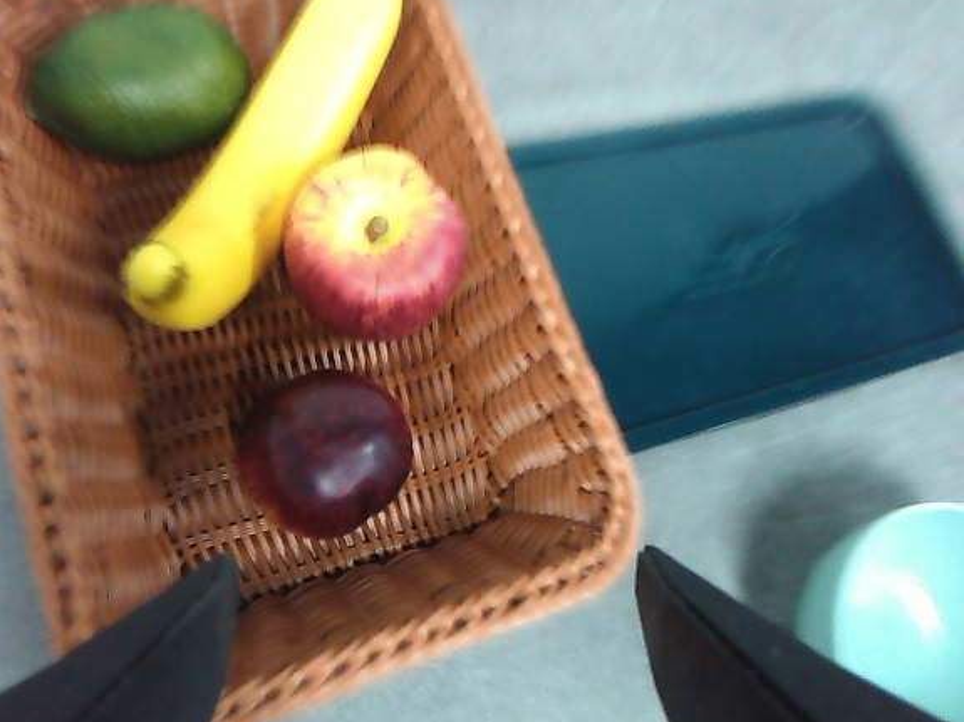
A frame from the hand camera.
> With left and right reversed by mistake, which of the red apple near (374,242) or the green avocado near (139,77) would be picked as 'the one on the left'?
[A] the green avocado
[B] the red apple
B
> Which direction, right or left, do you sweep the yellow banana near (267,148) to get it closer to the gripper, as the camera sees it?
[A] left
[B] right
B
> Would shifting the green avocado near (139,77) a little to the right in the picture bring it closer to the plum near (322,453) there?
[A] no
[B] yes
B
> A horizontal line sweeps down the photo from the top edge. Which of the red apple near (374,242) or the green avocado near (139,77) does it touch first?
[A] the green avocado
[B] the red apple
A
> Camera's-eye view: which sideways move, right or left, would carry the gripper clear of the yellow banana near (267,148)?
[A] right
[B] left
A
